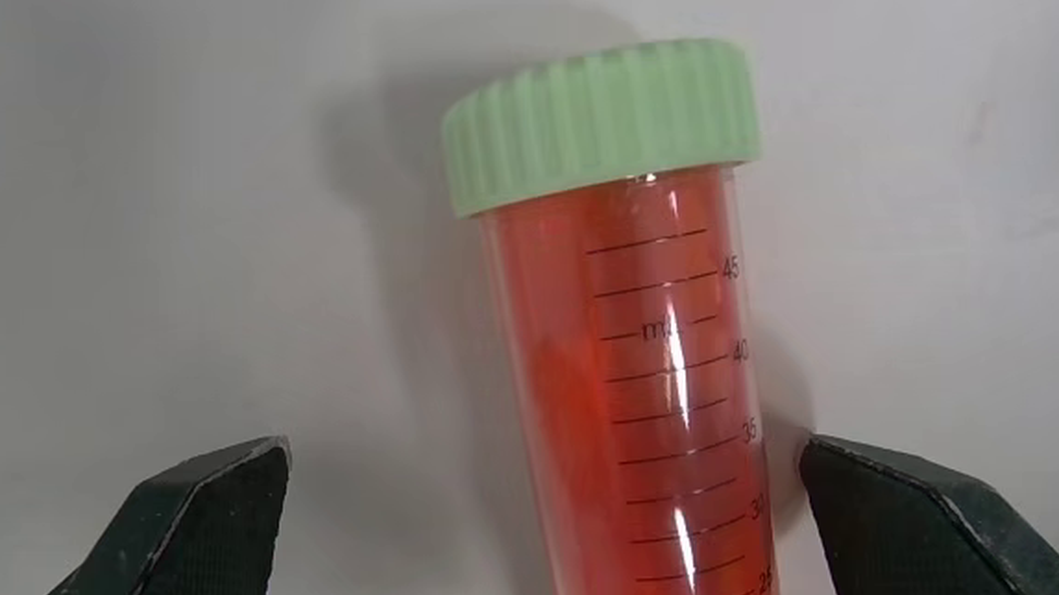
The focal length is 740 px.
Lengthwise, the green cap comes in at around 0.03 m.
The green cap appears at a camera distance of 0.07 m.
